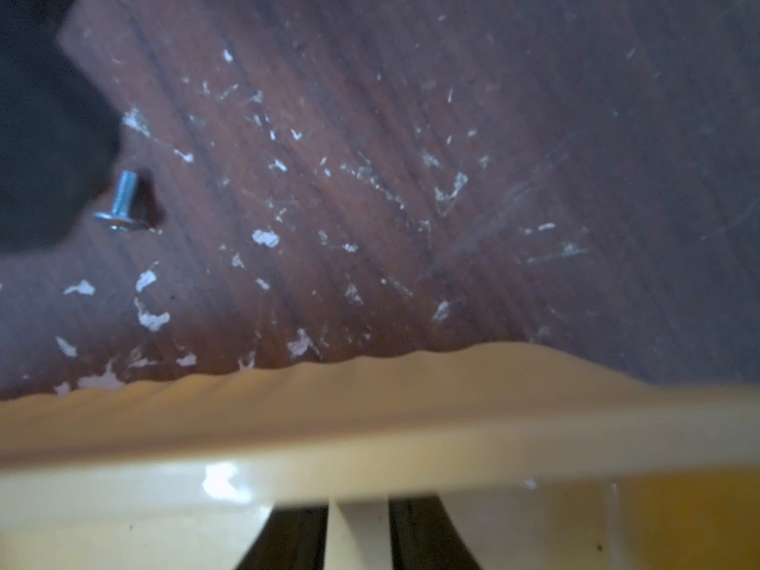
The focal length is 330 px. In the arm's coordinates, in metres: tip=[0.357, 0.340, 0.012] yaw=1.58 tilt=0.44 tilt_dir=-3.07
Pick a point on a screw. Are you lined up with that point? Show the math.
Screw: at (119, 220)
Going straight down, the gripper lands at: (353, 455)
Offset right in the picture ≈ -0.063 m
Offset up in the picture ≈ 0.065 m
Picture right, in the arm's axes = (cos(yaw), sin(yaw)) = (cos(1.58), sin(1.58)) = (-0.009, 1.000)
Picture up, in the arm's axes = (-sin(yaw), cos(yaw)) = (-1.000, -0.009)
Move = offset right × picture right + offset up × picture up = -0.063 × (-0.009, 1.000) + 0.065 × (-1.000, -0.009) = (-0.064, -0.064) m
Target = tip + move = (0.357, 0.340) + (-0.064, -0.064) = (0.293, 0.276) m
Distance to move = √((-0.064)² + (-0.064)²) = 0.091 m
Lined up (within 0.02 m)? 0.091 ≥ 0.02, so no
